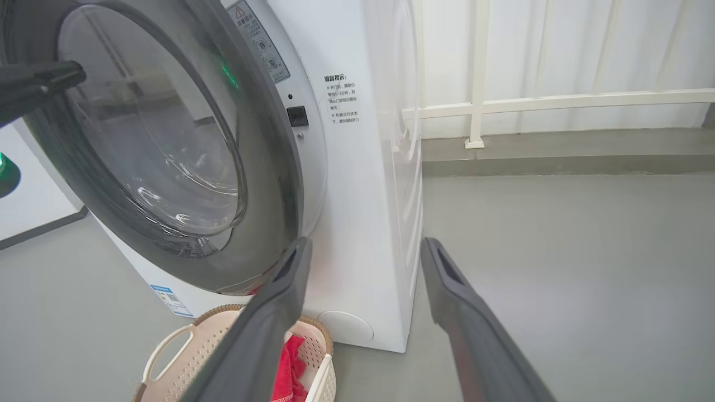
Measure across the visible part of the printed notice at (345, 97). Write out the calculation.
Physical size ≈ 3.1 cm
Edge pixels: (328, 100), (356, 96)
Size in pixels = sqrt((356 - 328)^2 + (100 - 96)^2) = 28 px
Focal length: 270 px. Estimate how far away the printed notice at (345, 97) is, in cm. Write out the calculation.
Depth = focal length * physical size / size in pixels = 270 * 3.1 / 28 = 29.9 cm
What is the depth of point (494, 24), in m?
1.043
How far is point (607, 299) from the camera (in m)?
0.591
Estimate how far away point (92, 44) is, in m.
0.325
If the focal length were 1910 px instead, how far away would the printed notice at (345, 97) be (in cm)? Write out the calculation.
Depth = focal length * physical size / size in pixels = 1910 * 3.1 / 28 = 211.5 cm
